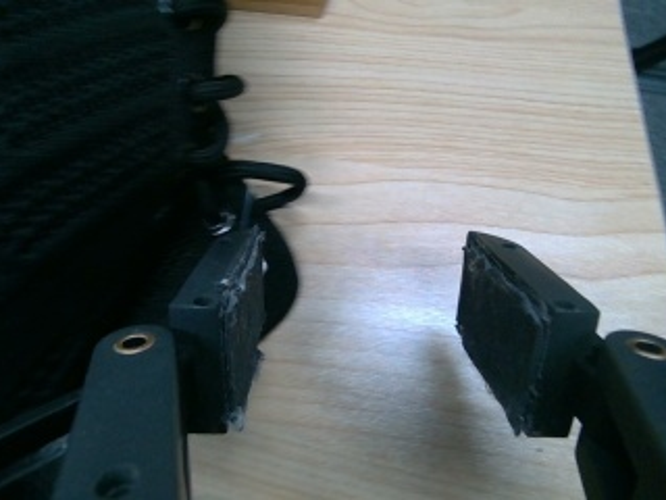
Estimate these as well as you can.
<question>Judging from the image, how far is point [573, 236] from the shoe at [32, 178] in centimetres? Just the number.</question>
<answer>14.2</answer>
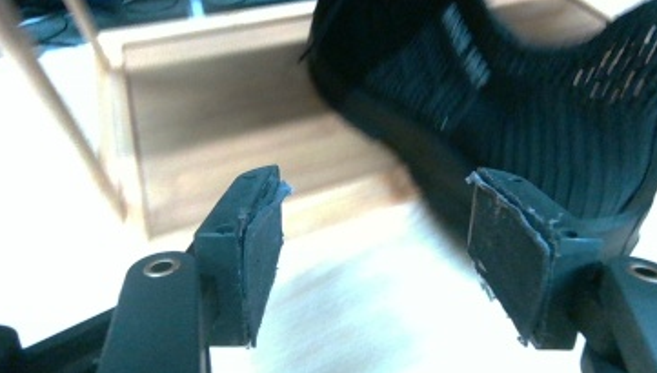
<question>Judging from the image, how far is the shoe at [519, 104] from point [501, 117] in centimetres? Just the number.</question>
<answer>0.9</answer>
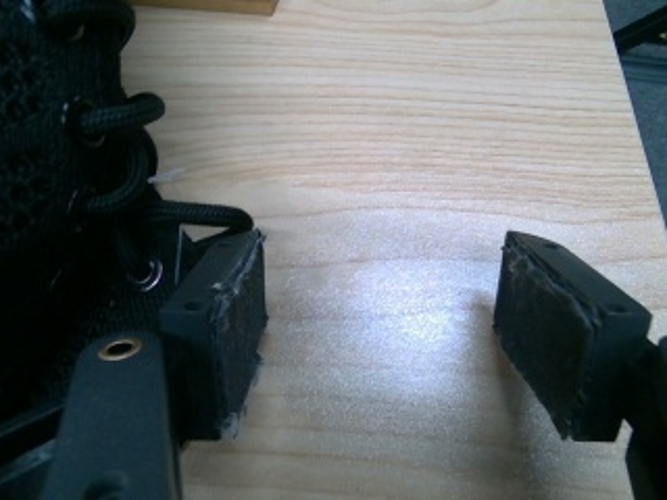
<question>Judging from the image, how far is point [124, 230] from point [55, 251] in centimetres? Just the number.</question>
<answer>2.0</answer>
